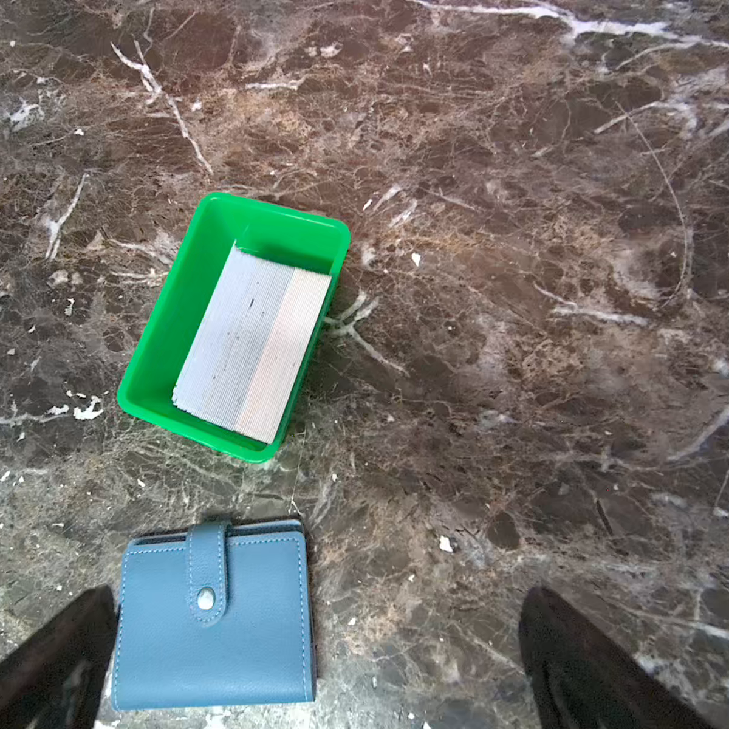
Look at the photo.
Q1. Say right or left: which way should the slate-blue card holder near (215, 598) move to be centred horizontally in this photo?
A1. right

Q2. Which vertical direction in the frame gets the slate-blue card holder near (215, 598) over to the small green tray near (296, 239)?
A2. up

